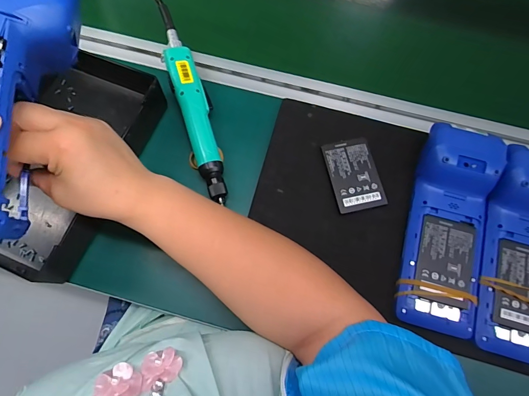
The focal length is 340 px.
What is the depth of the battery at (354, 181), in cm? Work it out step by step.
Endpoints: (344, 140), (365, 209)
Actual size ≈ 8.6 cm
Apparent size = √((365 − 344)² + (209 − 140)²) = 72 px
Distance from the camera = focal length × actual size ÷ apparent size = 340 × 8.6 ÷ 72 = 40.6 cm
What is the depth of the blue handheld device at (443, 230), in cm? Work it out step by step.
Endpoints: (469, 131), (430, 330)
Actual size ≈ 21.5 cm
Apparent size = √((469 − 430)² + (330 − 131)²) = 203 px
Distance from the camera = focal length × actual size ÷ apparent size = 340 × 21.5 ÷ 203 = 36.0 cm
